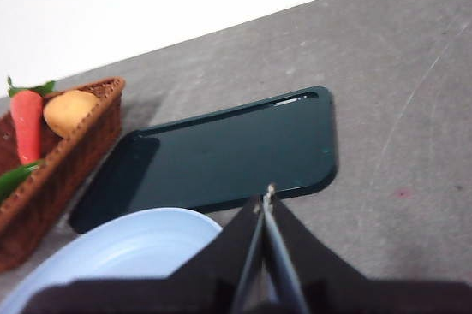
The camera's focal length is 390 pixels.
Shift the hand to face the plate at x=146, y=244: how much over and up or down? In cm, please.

left 9.7, then down 13.1

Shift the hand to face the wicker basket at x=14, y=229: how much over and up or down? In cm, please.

left 21.8, then down 13.2

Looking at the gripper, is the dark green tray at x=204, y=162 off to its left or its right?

left

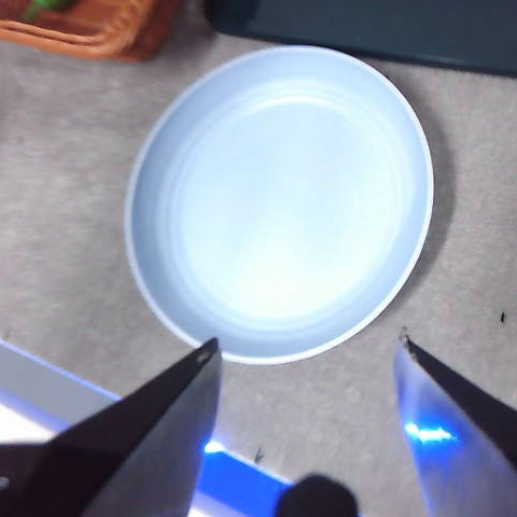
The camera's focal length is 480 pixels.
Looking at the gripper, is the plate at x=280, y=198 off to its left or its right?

left

